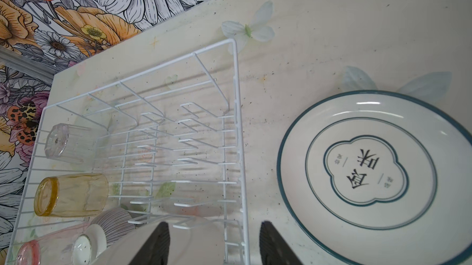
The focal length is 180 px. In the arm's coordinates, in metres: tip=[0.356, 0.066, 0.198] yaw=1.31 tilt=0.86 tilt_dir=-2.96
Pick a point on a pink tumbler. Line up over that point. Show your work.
Pink tumbler: pixel (46, 253)
Going straight down, the gripper lands at: (272, 202)
Gap right in the picture ≈ -0.351 m
Gap up in the picture ≈ -0.076 m
Picture right, in the arm's axes = (cos(yaw), sin(yaw)) = (cos(1.31), sin(1.31)) = (0.258, 0.966)
Picture up, in the arm's axes = (-sin(yaw), cos(yaw)) = (-0.966, 0.258)
Move = gap right × picture right + gap up × picture up = -0.351 × (0.258, 0.966) + (-0.076) × (-0.966, 0.258) = (-0.017, -0.359) m
Target = tip + move = (0.356, 0.066) + (-0.017, -0.359) = (0.339, -0.293) m
Distance to move = √((-0.017)² + (-0.359)²) = 0.359 m
Lined up to begin with (within 0.02 m)? 0.359 ≥ 0.02, so no
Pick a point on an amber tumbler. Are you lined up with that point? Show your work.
Amber tumbler: pixel (71, 195)
Going straight down, the gripper lands at: (272, 202)
Gap right in the picture ≈ -0.326 m
Gap up in the picture ≈ 0.009 m
Picture right, in the arm's axes = (cos(yaw), sin(yaw)) = (cos(1.31), sin(1.31)) = (0.258, 0.966)
Picture up, in the arm's axes = (-sin(yaw), cos(yaw)) = (-0.966, 0.258)
Move = gap right × picture right + gap up × picture up = -0.326 × (0.258, 0.966) + 0.009 × (-0.966, 0.258) = (-0.093, -0.313) m
Target = tip + move = (0.356, 0.066) + (-0.093, -0.313) = (0.263, -0.247) m
Distance to move = √((-0.093)² + (-0.313)²) = 0.327 m
Lined up (within 0.02 m)? 0.327 ≥ 0.02, so no
